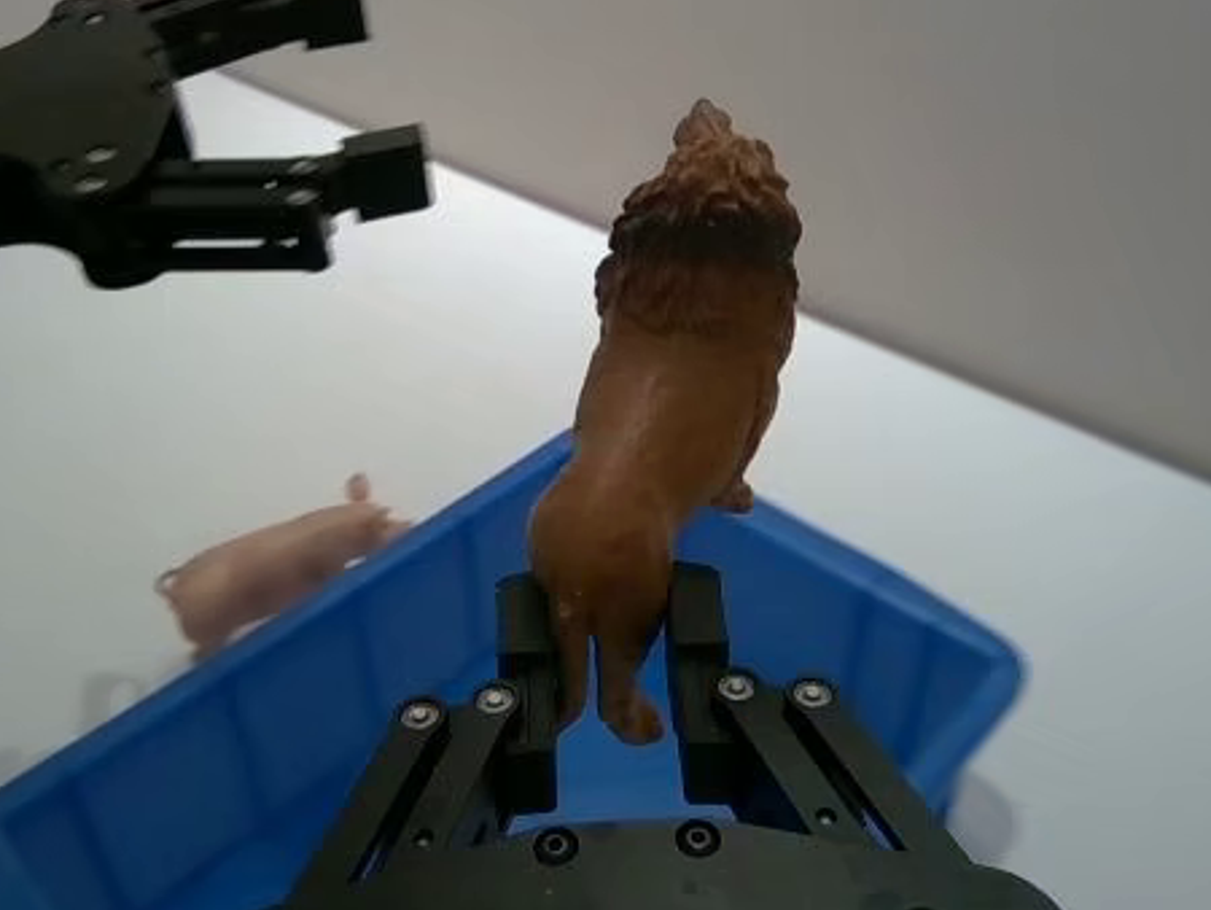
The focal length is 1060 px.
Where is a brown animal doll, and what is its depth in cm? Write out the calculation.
Location: (698, 273)
Edges: (579, 398), (756, 445)
Size in pixels = sqrt((756 - 579)^2 + (445 - 398)^2) = 183 px
True size: about 3.0 cm
Distance = focal length * true size / size in pixels = 1060 * 3.0 / 183 = 17.4 cm
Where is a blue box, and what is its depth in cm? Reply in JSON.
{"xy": [130, 846], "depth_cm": 30.2}
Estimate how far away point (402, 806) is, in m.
0.13
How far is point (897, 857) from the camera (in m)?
0.11
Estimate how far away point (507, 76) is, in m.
0.73
